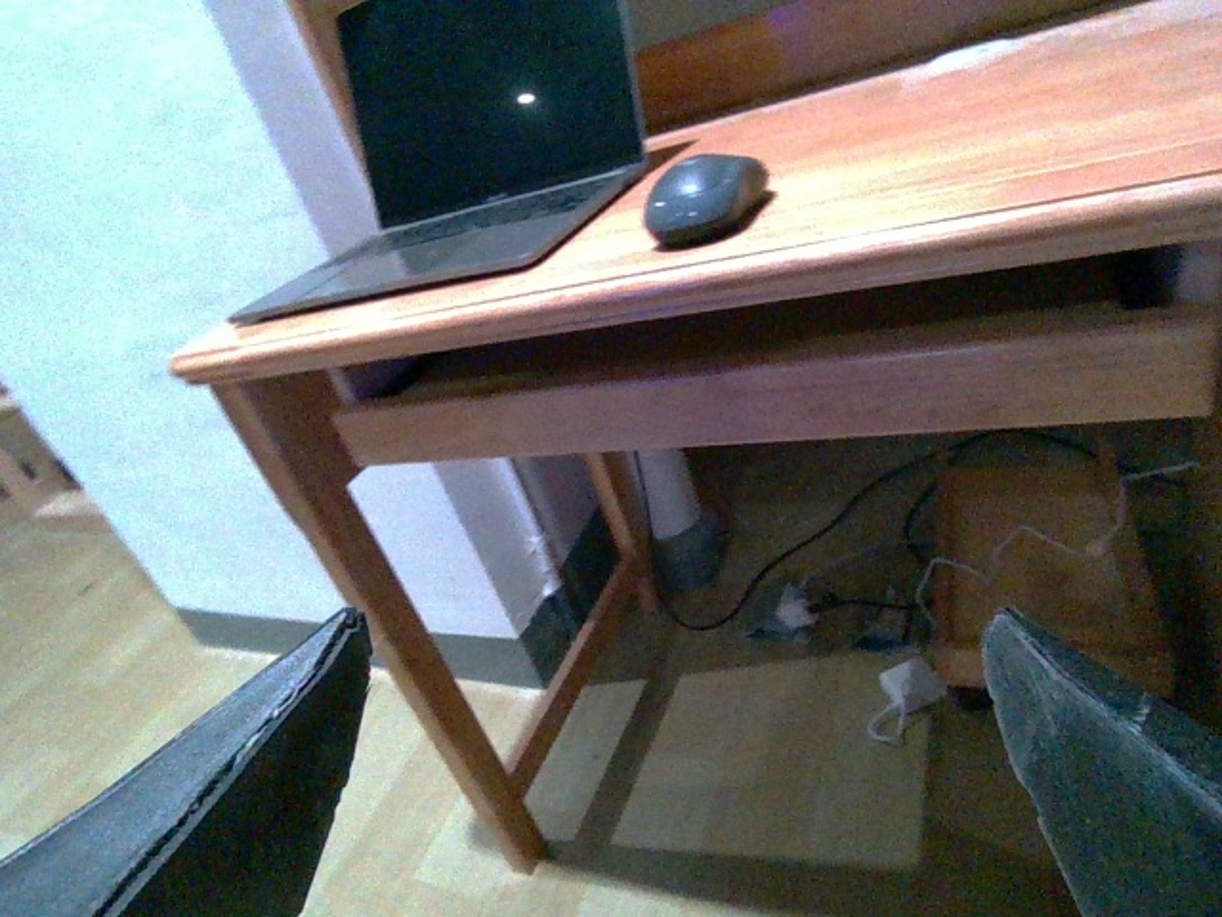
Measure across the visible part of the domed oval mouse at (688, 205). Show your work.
Actual span ≈ 7.4 cm
Edges: (645, 227), (765, 167)
Span in the image = √((765 - 645)² + (227 - 167)²) = 134 px
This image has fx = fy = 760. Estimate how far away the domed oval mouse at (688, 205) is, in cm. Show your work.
Distance from the camera = focal length × actual span / span in the image = 760 × 7.4 / 134 = 42.0 cm
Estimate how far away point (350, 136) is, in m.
0.834
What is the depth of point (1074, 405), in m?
0.340
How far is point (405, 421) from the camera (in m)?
0.536
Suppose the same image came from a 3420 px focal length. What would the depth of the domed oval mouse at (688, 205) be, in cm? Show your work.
Distance from the camera = focal length × actual span / span in the image = 3420 × 7.4 / 134 = 188.9 cm
